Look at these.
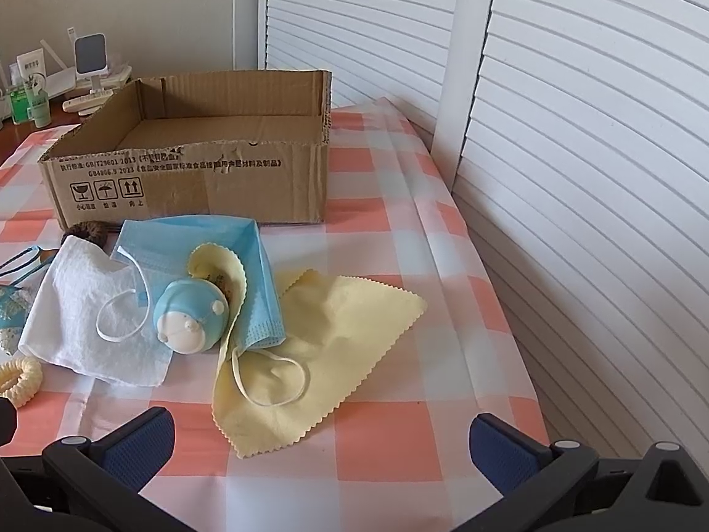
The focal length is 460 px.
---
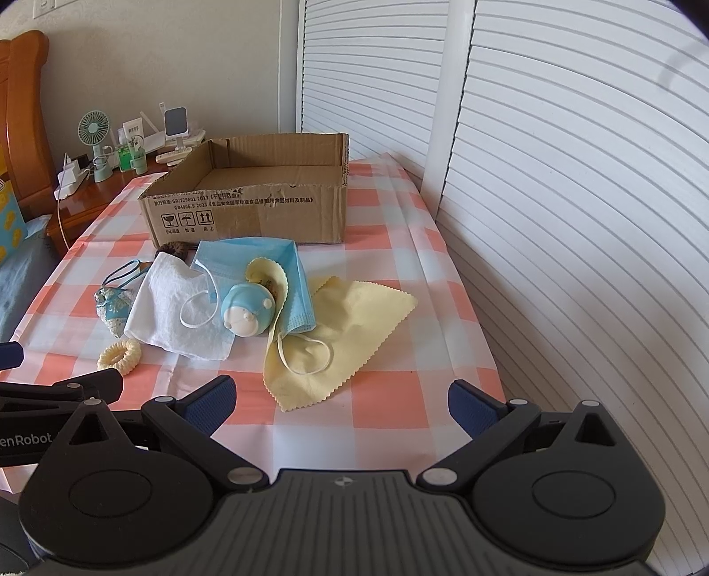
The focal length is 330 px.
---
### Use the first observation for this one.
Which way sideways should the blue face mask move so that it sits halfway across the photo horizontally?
right

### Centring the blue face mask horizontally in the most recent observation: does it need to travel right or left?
right

